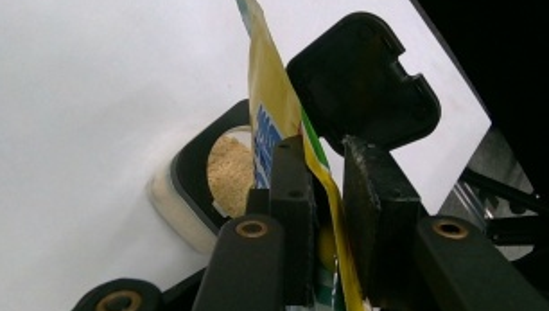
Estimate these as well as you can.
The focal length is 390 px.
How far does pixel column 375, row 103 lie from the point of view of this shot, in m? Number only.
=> 0.204
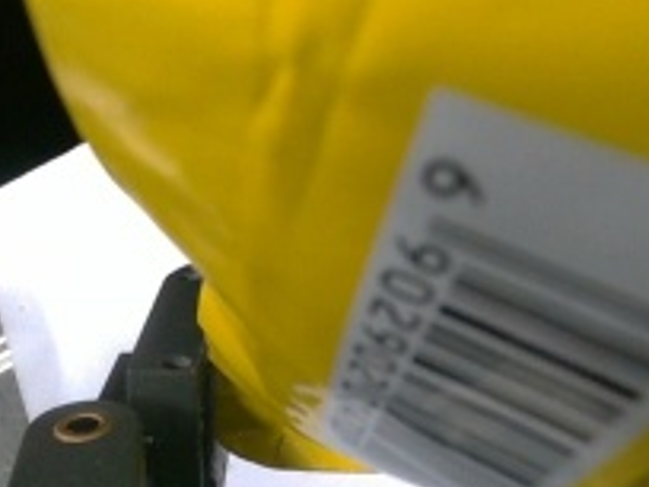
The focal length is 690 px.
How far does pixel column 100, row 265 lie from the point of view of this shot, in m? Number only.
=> 0.316
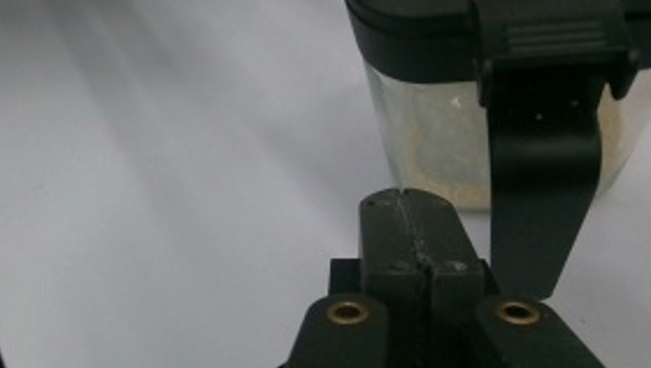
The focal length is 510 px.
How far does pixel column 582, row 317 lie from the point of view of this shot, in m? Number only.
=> 0.136
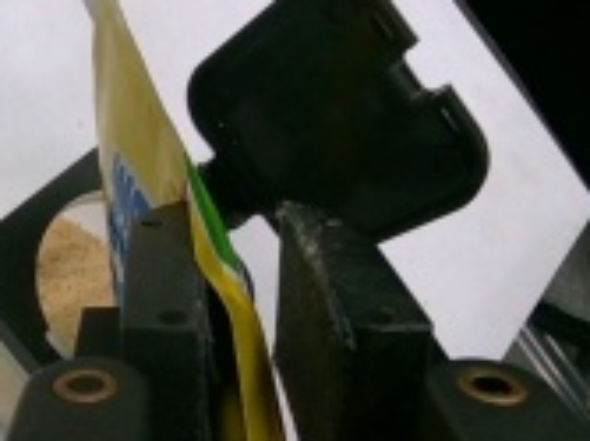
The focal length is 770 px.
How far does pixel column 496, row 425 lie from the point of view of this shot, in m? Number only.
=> 0.073
